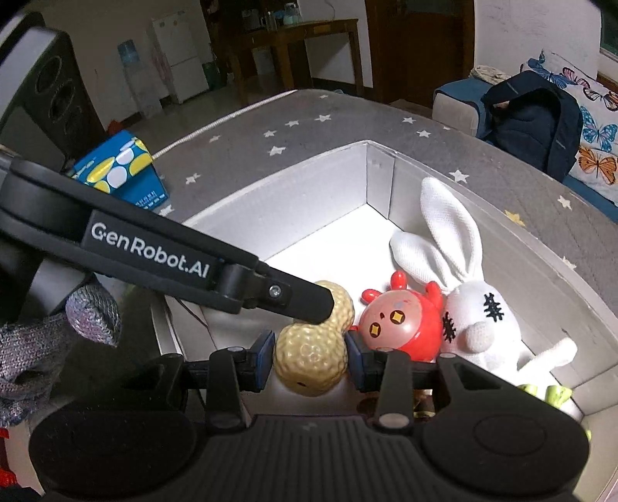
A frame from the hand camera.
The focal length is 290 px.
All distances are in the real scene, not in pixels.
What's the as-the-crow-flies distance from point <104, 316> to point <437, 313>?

158 mm.

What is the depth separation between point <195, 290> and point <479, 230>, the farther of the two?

81 mm.

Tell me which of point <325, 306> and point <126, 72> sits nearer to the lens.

Point <325, 306>.

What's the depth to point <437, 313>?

140 mm.

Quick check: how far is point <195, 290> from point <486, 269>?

171 mm.

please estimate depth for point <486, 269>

162 mm.

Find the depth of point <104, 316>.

93 mm.

